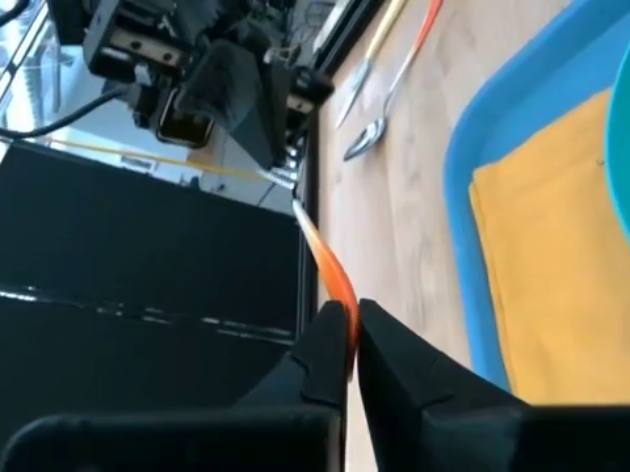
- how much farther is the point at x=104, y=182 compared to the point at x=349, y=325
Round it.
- 221 centimetres.
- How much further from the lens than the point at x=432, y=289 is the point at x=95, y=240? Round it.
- 175 centimetres.
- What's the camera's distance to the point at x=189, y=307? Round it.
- 217 centimetres.
